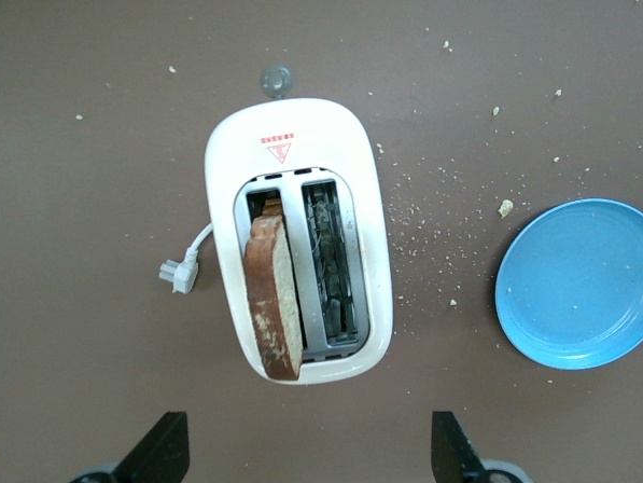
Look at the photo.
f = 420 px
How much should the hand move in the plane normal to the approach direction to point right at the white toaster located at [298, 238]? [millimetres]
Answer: left 19 mm, up 67 mm
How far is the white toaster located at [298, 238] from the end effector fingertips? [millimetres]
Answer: roughly 175 mm
